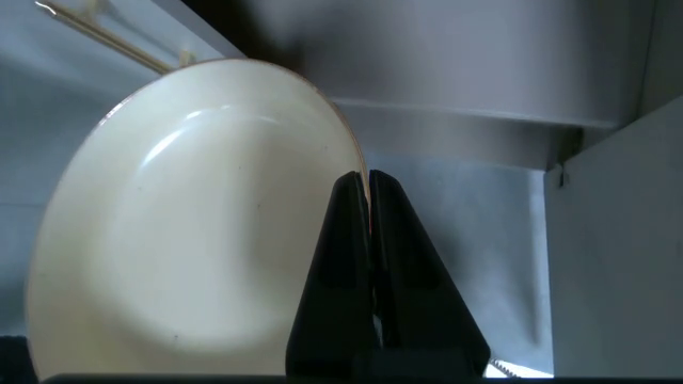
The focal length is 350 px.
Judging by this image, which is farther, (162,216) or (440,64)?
(440,64)

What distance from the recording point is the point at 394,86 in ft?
1.516

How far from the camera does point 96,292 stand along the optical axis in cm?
16.3

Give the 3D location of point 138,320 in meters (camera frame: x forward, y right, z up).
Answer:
(0.163, -0.095, -0.061)

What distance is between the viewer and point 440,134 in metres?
0.699

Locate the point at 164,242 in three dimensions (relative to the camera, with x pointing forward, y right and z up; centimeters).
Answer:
(17.5, -8.9, -2.6)

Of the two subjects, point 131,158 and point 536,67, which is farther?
point 536,67

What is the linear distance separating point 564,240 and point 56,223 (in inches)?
24.03

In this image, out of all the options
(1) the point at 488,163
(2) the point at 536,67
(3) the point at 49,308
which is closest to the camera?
(3) the point at 49,308

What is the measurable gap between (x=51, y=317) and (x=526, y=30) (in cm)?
50.3

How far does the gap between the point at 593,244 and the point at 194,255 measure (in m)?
0.451

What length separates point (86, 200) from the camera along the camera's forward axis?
0.170 metres

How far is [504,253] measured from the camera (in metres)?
0.754

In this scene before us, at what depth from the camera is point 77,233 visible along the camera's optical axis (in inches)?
6.53

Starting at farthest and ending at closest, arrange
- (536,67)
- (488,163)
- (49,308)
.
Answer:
(488,163) → (536,67) → (49,308)

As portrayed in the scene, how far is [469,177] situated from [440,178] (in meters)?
0.062

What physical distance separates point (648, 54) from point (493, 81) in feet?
0.497

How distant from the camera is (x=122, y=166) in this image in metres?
0.177

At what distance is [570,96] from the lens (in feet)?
1.281

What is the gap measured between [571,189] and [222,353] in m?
0.540

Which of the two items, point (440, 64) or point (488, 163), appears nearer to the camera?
point (440, 64)

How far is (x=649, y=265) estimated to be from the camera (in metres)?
0.293

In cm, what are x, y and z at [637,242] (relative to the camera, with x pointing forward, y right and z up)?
(31.5, 27.0, -4.7)
